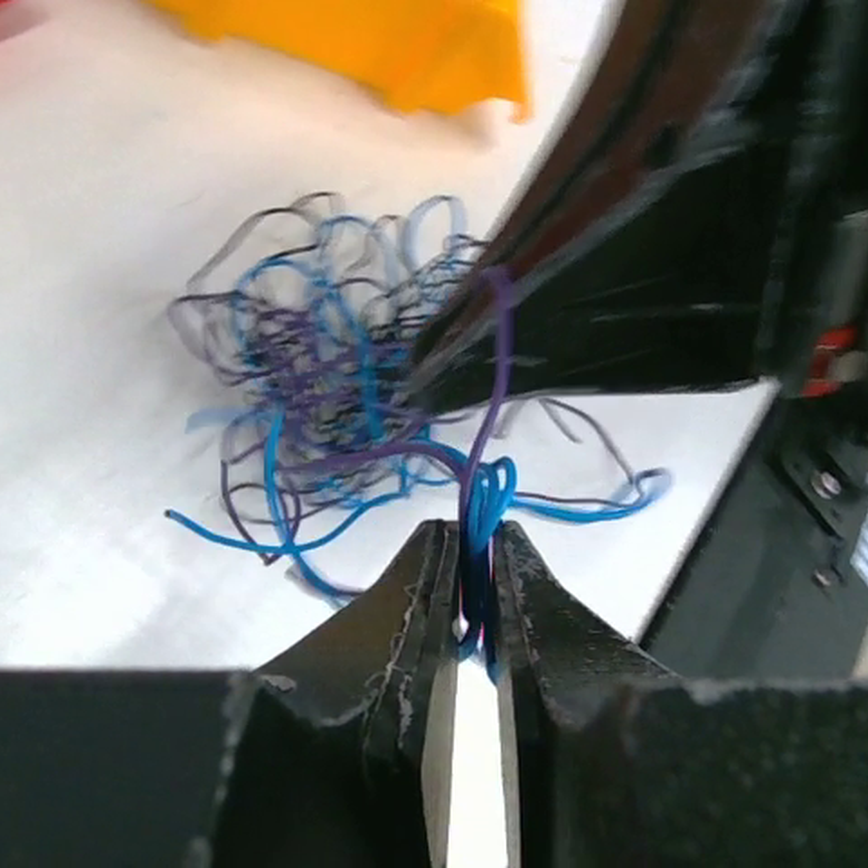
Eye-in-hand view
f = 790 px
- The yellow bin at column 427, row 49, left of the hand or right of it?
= left
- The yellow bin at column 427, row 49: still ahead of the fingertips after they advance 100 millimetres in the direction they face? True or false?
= true
